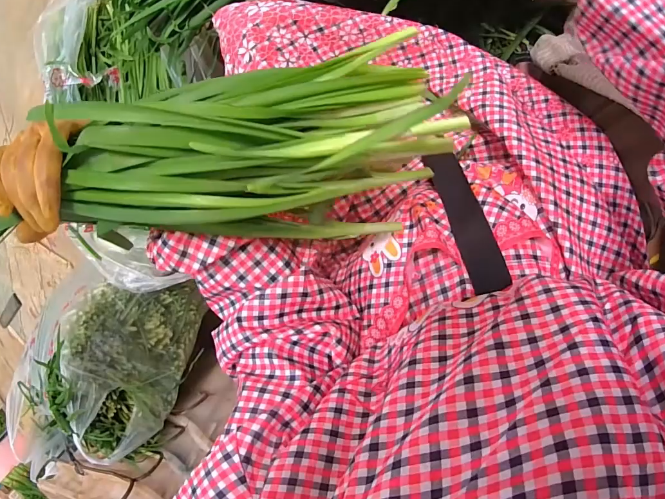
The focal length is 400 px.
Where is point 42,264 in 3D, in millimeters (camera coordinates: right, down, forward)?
(-1208, 70, 1325)

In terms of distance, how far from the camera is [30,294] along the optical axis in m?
1.48

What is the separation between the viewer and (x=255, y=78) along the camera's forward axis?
22.3 centimetres

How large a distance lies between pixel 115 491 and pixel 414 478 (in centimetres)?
78.7

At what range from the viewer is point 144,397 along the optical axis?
2.304 feet

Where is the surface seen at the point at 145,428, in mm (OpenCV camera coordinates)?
(-373, 363, 672)

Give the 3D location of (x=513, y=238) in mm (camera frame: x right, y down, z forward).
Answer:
(144, -8, 290)

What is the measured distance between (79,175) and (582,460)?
0.948 ft

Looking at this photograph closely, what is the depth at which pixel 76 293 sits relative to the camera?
74.4cm

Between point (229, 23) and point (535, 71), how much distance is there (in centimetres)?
47.5

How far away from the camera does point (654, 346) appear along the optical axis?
14.9 centimetres

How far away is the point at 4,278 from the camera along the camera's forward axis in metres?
1.51

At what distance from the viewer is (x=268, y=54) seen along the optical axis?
35.5cm

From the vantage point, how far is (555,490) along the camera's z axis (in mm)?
97

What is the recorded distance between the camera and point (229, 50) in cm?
37.2
